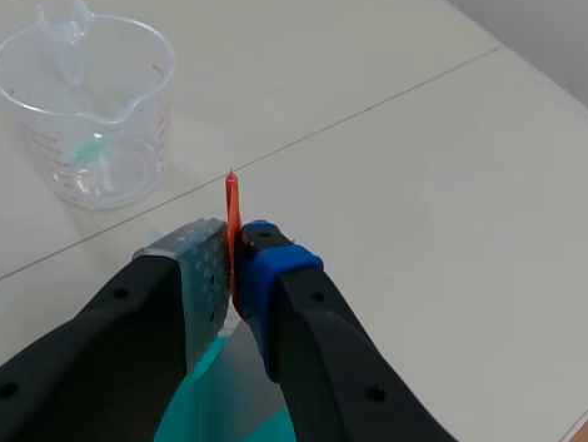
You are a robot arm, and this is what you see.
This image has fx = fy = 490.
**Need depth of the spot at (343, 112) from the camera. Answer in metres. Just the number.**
0.40

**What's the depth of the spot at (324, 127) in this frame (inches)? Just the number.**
15

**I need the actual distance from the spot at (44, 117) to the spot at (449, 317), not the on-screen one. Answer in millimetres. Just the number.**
261

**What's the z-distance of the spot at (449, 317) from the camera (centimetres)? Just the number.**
32

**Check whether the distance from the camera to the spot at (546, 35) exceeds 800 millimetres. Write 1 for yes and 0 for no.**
0

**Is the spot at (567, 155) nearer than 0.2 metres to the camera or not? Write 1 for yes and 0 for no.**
0

